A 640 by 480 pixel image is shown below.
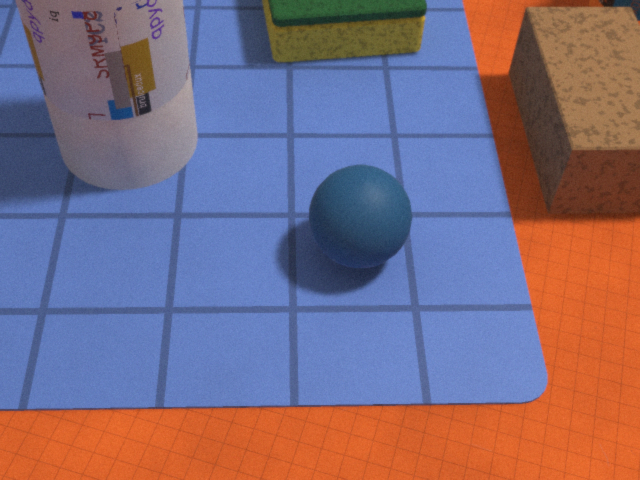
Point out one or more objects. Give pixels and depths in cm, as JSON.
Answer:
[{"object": "box", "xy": [581, 105], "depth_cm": 34.0}]

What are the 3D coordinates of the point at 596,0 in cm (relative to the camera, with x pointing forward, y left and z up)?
(42.9, -14.1, 12.2)

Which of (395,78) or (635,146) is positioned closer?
(635,146)

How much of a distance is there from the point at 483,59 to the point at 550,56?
63mm

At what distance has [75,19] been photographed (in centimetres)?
28.7

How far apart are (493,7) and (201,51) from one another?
15.7 centimetres

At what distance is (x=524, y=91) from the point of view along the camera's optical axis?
385mm

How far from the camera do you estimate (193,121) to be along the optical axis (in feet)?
1.183

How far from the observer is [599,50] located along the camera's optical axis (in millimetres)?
363

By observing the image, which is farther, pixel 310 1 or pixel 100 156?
pixel 310 1

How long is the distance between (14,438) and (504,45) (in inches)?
11.57

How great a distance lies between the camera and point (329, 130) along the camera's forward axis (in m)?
0.381

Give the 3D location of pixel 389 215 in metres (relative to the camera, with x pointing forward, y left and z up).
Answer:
(0.306, -0.025, 0.009)

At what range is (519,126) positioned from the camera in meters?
0.389

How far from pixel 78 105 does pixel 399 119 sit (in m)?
0.146

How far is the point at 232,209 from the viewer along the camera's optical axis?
0.350m

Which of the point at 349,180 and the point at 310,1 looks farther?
the point at 310,1

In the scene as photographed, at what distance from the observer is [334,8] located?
39.2 centimetres
